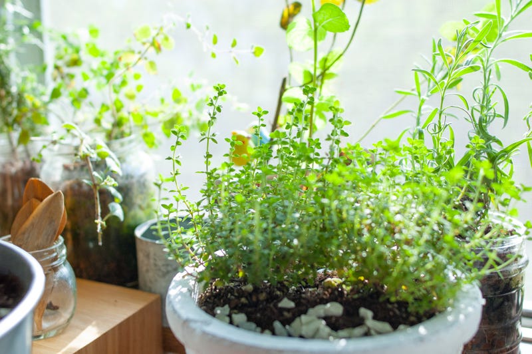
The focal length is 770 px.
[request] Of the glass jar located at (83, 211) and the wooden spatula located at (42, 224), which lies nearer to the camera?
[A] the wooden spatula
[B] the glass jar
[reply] [A] the wooden spatula
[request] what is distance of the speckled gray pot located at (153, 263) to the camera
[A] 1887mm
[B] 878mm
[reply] [B] 878mm
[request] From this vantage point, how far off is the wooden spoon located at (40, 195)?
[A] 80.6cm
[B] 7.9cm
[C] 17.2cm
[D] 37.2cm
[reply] [A] 80.6cm
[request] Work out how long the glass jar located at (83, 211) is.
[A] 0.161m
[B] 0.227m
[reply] [A] 0.161m
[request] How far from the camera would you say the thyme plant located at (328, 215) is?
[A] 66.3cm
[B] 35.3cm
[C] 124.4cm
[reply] [A] 66.3cm
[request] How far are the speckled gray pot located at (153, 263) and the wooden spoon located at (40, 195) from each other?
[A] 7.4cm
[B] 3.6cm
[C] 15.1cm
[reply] [C] 15.1cm
